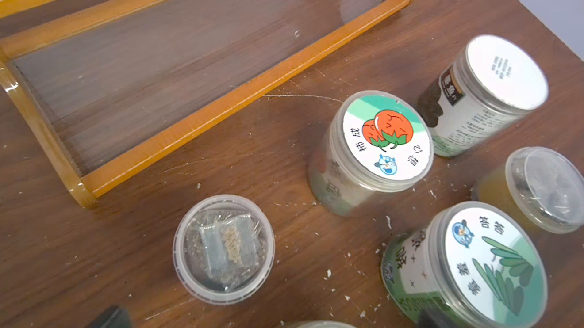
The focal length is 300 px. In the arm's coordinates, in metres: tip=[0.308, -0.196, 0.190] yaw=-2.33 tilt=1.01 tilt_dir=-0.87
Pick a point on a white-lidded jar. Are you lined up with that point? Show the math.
White-lidded jar: pixel (491, 87)
Going straight down, the gripper lands at: (230, 317)
Error right in the image ~ 0.219 m
Error up in the image ~ 0.172 m
Image right, in the arm's axes = (cos(yaw), sin(yaw)) = (cos(-2.33), sin(-2.33)) = (-0.688, -0.725)
Image up, in the arm's axes = (-sin(yaw), cos(yaw)) = (0.725, -0.688)
Move = error right * image right + error up * image up = 0.219 * (-0.688, -0.725) + 0.172 * (0.725, -0.688) = (-0.026, -0.277) m
Target = tip + move = (0.308, -0.196) + (-0.026, -0.277) = (0.282, -0.473) m
Distance to move = sqrt((-0.026)**2 + (-0.277)**2) = 0.278 m
Lined up (within 0.02 m)? 0.278 >= 0.02, so no
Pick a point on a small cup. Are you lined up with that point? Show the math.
Small cup: pixel (535, 186)
Going straight down, the gripper lands at: (230, 317)
Error right in the image ~ 0.272 m
Error up in the image ~ 0.100 m
Image right, in the arm's axes = (cos(yaw), sin(yaw)) = (cos(-2.33), sin(-2.33)) = (-0.688, -0.725)
Image up, in the arm's axes = (-sin(yaw), cos(yaw)) = (0.725, -0.688)
Move = error right * image right + error up * image up = 0.272 * (-0.688, -0.725) + 0.100 * (0.725, -0.688) = (-0.115, -0.266) m
Target = tip + move = (0.308, -0.196) + (-0.115, -0.266) = (0.193, -0.462) m
Distance to move = sqrt((-0.115)**2 + (-0.266)**2) = 0.290 m
Lined up (within 0.02 m)? 0.290 >= 0.02, so no
